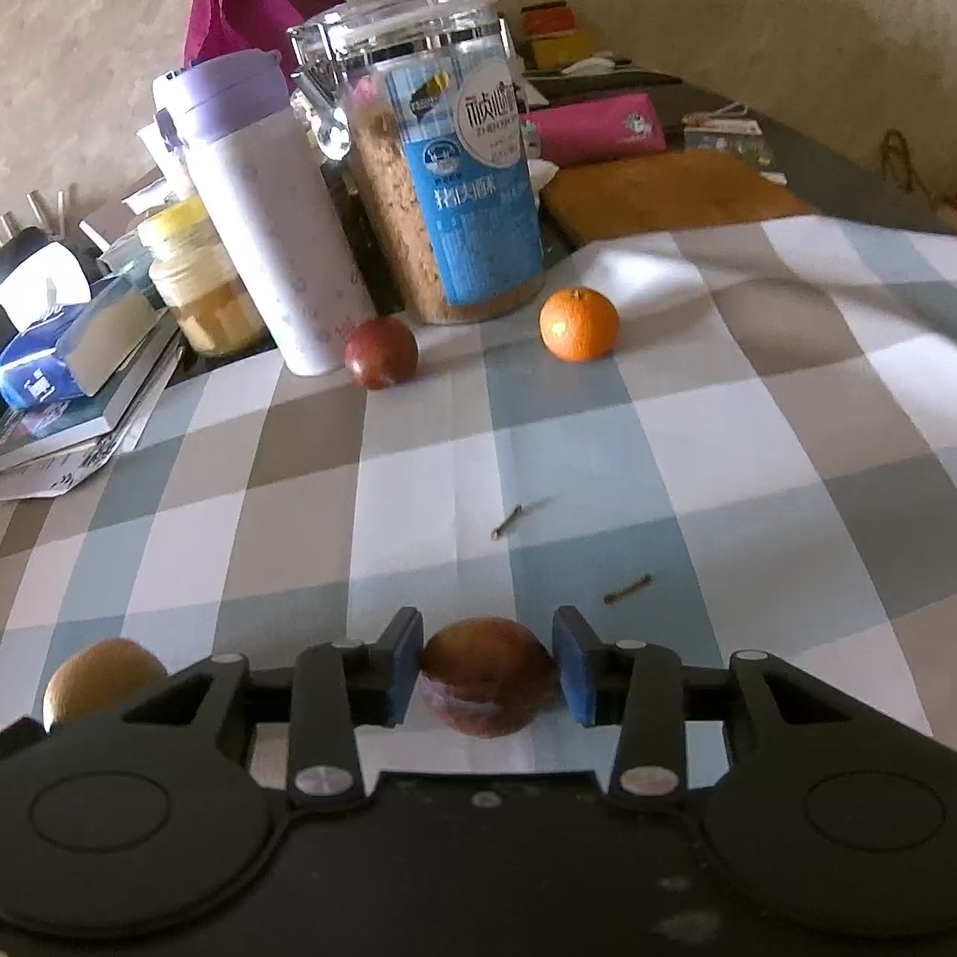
**the plum how wide
Reply in plain English.**
Measured across, the plum comes to 3.8 cm.

**Out of the blue label and the kiwi, which one is the farther away? Reply in plain English.**
Of the blue label and the kiwi, the one farther from the camera is the blue label.

**closer one? the plum / the reddish-brown round fruit
Reply in plain English.**
Of the plum and the reddish-brown round fruit, the one in front from the camera's view is the reddish-brown round fruit.

